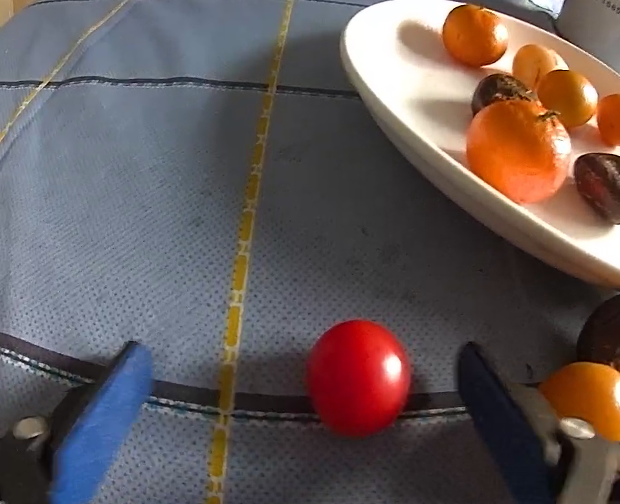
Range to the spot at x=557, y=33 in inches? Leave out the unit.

14.0

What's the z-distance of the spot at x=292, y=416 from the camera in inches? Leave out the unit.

4.4

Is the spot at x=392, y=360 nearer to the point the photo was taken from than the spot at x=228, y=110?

yes

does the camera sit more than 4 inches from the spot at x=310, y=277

yes

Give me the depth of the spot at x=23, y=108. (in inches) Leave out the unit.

7.4

